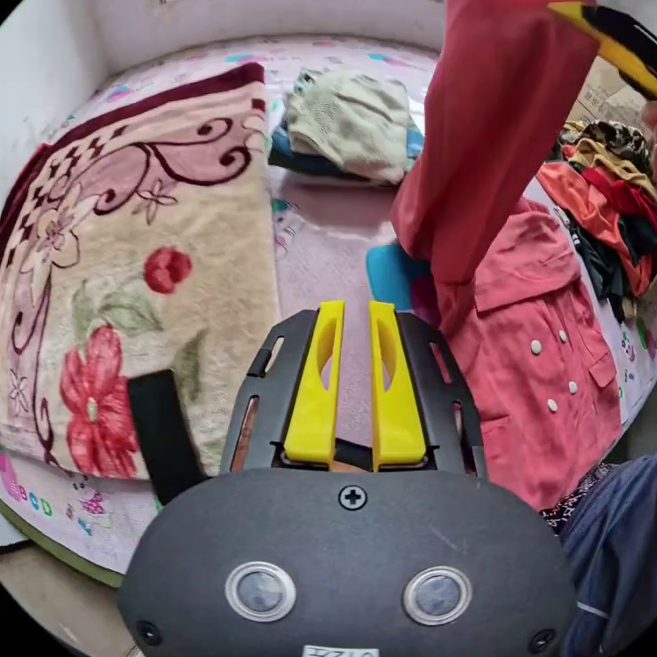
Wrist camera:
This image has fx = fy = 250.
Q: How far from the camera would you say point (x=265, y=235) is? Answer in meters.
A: Approximately 0.372m.
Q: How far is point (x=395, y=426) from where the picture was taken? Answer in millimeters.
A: About 71mm.
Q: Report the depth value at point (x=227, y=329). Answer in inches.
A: 12.5in from the camera.
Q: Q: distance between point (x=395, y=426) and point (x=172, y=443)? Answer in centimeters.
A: Roughly 33.3cm.
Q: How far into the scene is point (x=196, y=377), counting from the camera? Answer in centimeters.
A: Its depth is about 30.6cm.
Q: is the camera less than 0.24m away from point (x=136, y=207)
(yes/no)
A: No.
